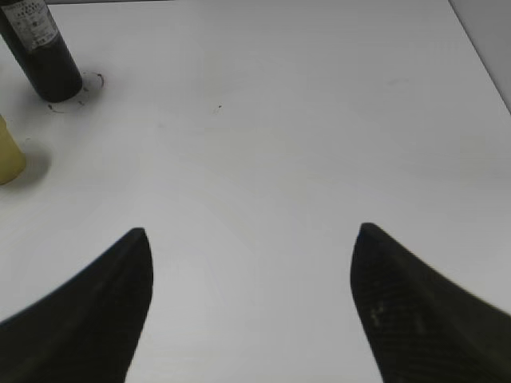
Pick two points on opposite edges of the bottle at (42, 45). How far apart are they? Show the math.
Real size ≈ 5.3 cm
Endpoints: (15, 59), (61, 36)
Size in the image = sqrt((61 - 15)^2 + (59 - 36)^2) = 51 px
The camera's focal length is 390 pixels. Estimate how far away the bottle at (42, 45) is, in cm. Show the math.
Depth = focal length * real size / size in the image = 390 * 5.3 / 51 = 40.5 cm
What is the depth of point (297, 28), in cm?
56.1
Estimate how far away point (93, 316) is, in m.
0.08
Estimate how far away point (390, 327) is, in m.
0.10
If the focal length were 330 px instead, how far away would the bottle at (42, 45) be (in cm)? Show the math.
Depth = focal length * real size / size in the image = 330 * 5.3 / 51 = 34.3 cm
